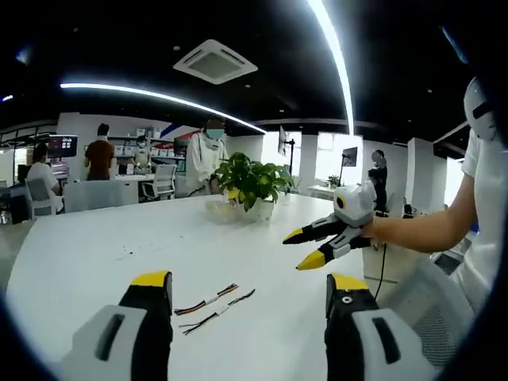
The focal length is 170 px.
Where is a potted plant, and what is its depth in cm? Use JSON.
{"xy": [252, 182], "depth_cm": 74.6}
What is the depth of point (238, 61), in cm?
190.4
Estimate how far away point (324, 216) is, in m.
1.050
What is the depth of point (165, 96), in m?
3.332
